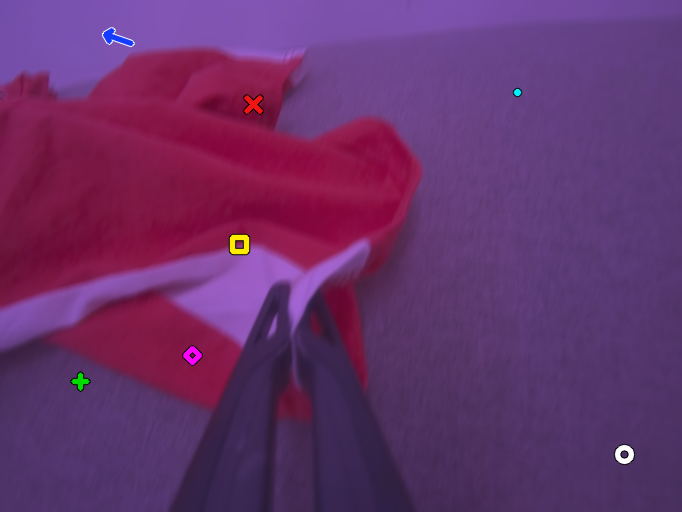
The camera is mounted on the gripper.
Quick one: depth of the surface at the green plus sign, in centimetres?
12.9
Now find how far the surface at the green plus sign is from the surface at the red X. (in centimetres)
15.6
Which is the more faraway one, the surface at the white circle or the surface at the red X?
surface at the red X
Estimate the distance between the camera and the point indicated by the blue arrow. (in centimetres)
59.5
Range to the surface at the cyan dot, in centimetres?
20.7
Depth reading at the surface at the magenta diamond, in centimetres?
12.3
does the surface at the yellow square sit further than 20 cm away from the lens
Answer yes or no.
No.
